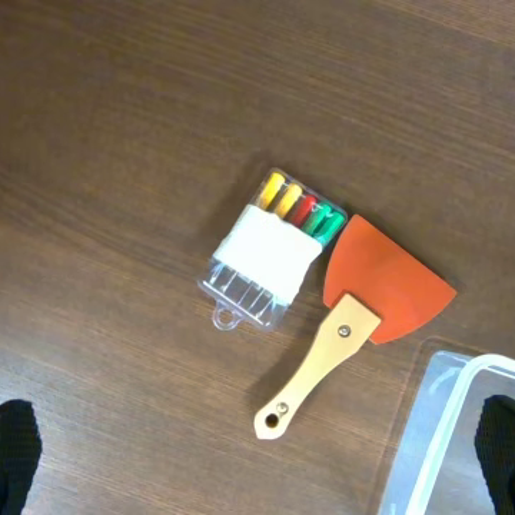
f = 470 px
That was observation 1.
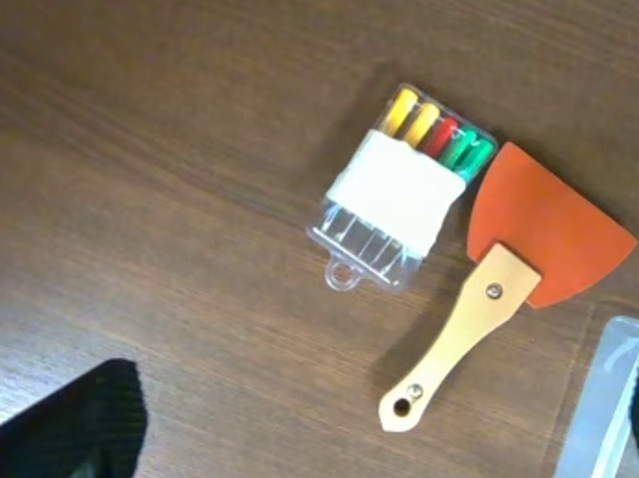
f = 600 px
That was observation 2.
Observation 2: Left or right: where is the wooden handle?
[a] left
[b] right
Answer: [b]
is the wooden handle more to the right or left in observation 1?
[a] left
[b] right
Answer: [b]
